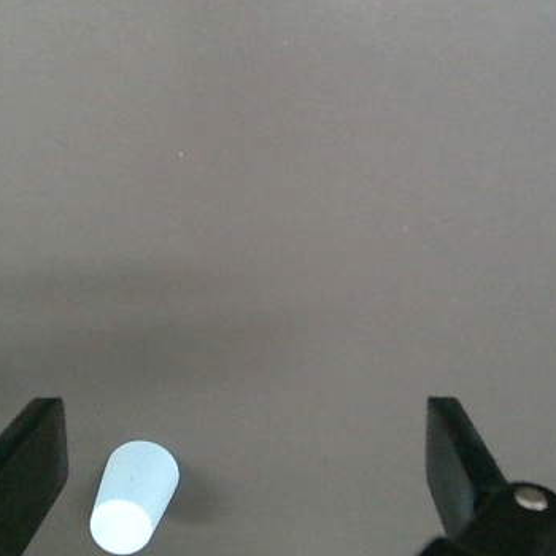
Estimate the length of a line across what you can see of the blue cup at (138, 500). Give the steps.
Real span ≈ 6.6 cm
Endpoints: (100, 483), (164, 512)
Span in the image = √((164 − 100)² + (512 − 483)²) = 70 px
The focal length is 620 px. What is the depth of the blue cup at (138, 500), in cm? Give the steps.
Depth = focal length × real span ÷ span in the image = 620 × 6.6 ÷ 70 = 58.5 cm
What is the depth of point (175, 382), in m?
0.620
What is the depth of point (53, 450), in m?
0.145
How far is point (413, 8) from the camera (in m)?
0.544
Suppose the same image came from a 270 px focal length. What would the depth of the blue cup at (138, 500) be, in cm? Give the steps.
Depth = focal length × real span ÷ span in the image = 270 × 6.6 ÷ 70 = 25.5 cm
